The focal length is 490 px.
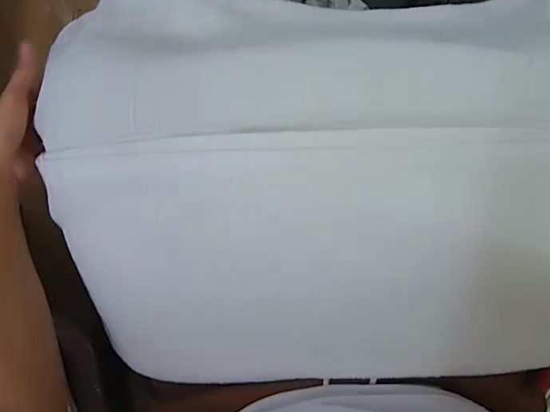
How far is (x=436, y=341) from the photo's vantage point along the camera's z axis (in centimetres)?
35.7

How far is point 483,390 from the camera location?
1.222 ft

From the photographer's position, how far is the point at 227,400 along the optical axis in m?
0.40

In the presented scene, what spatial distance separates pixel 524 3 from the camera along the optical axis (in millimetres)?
396

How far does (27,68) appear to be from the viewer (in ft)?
1.33

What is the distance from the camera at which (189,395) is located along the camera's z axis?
0.41m

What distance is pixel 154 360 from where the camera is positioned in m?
0.40

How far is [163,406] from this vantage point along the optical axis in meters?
0.42
